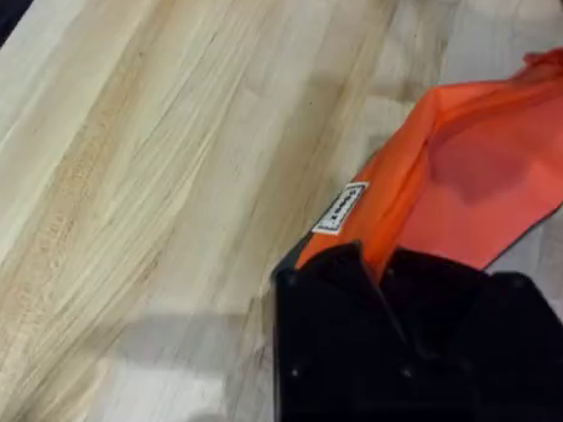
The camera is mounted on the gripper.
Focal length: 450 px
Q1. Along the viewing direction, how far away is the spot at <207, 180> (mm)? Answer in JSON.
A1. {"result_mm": 303}

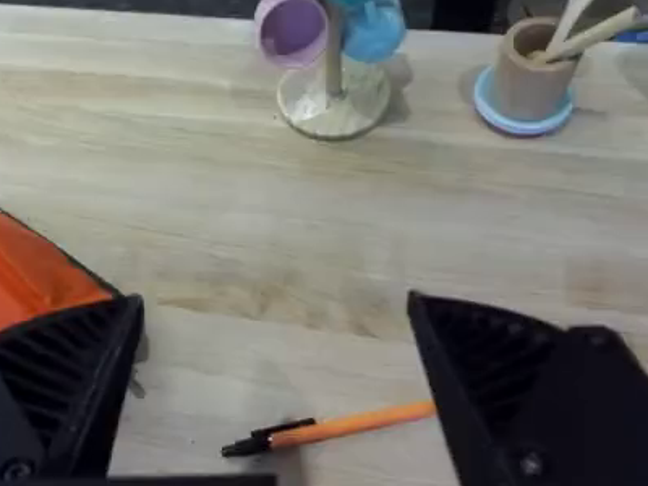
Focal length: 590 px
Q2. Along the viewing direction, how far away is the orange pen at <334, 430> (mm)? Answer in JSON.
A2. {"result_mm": 387}

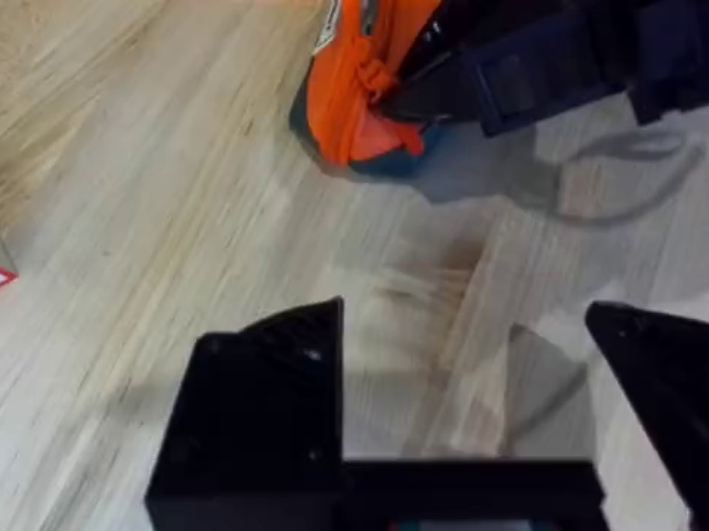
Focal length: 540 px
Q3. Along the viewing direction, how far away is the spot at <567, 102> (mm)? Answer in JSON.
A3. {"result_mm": 195}

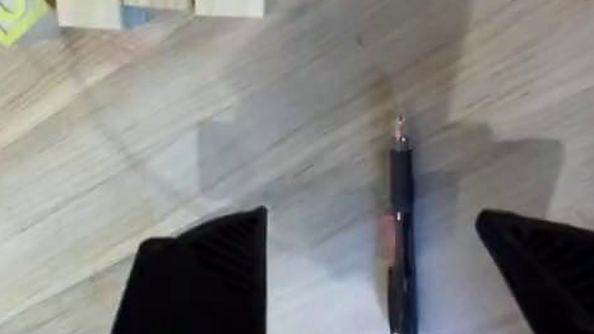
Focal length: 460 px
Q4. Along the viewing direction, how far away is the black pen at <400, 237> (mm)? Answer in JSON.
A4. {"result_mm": 252}

